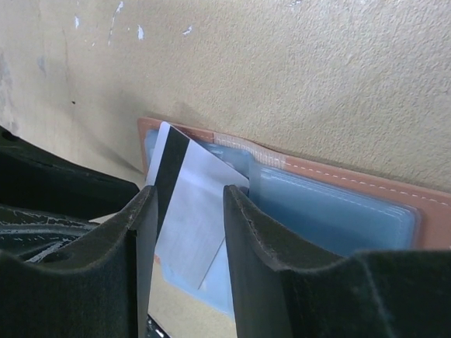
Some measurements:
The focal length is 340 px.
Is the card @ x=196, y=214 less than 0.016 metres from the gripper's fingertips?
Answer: no
